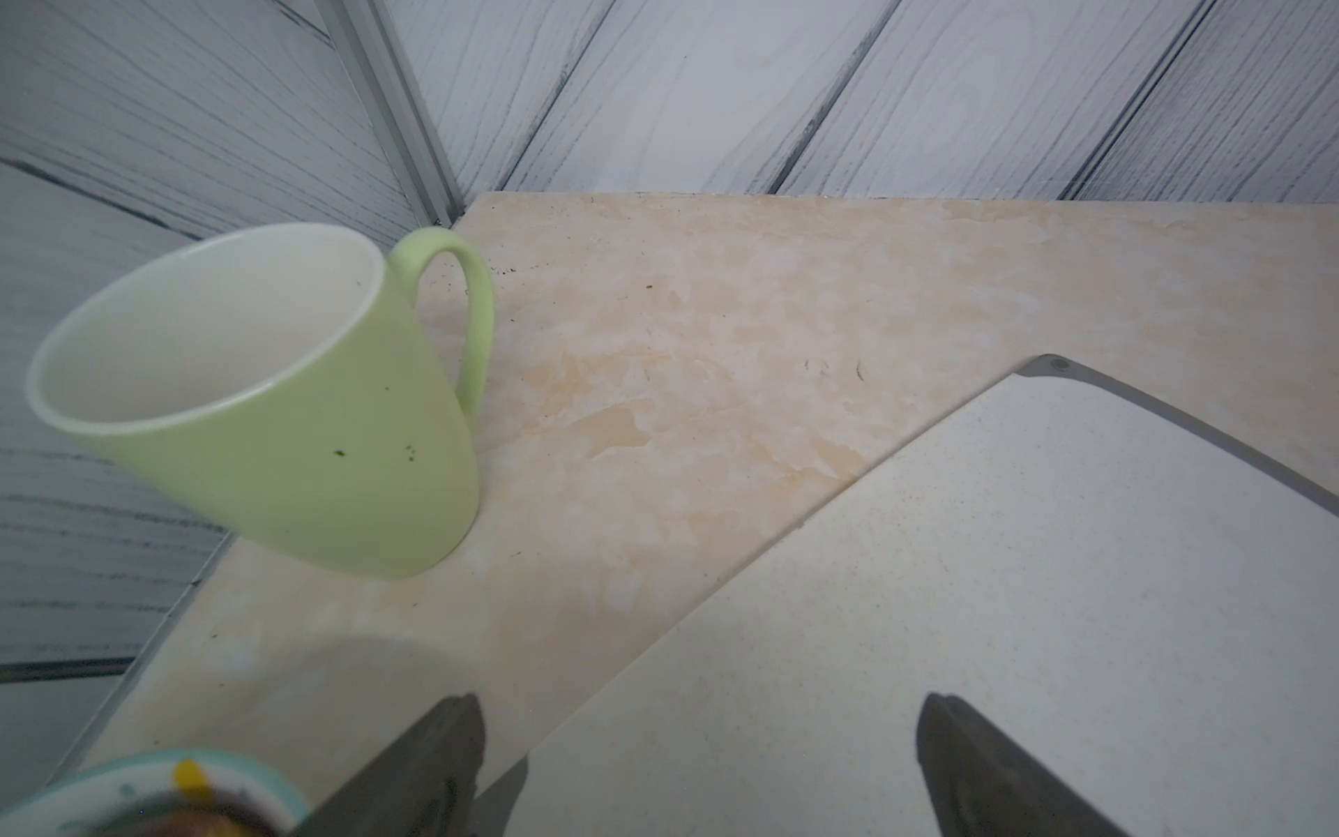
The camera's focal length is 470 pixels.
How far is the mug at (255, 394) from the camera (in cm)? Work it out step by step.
Real span: about 8.2 cm
Edge pixels: (244, 535), (270, 225)
Span in pixels = sqrt((270 - 244)^2 + (535 - 225)^2) = 311 px
Depth = focal length * real span / span in pixels = 470 * 8.2 / 311 = 12.4 cm
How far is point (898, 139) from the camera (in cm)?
34.4
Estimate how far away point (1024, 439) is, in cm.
21.0
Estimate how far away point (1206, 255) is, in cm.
29.4
